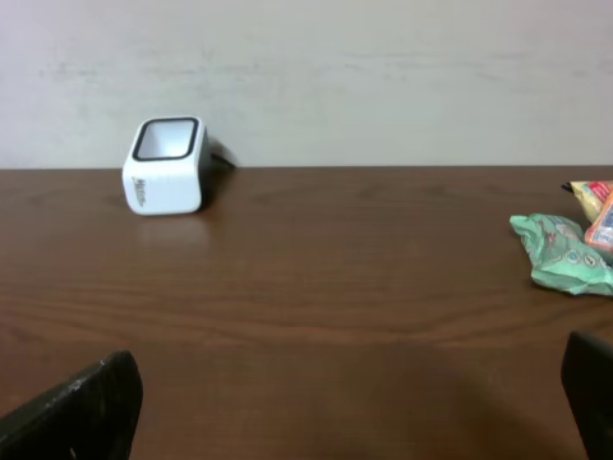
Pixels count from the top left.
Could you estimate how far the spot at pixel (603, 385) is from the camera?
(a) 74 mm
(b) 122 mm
a
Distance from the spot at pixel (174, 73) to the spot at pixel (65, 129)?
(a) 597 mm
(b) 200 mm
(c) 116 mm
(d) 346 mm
b
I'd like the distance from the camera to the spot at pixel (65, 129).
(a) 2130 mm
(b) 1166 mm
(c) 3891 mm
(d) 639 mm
d
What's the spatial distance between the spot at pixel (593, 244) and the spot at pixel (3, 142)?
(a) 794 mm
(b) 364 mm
a
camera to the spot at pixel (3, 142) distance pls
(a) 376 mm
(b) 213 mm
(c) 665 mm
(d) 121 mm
c
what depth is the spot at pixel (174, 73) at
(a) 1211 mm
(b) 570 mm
b
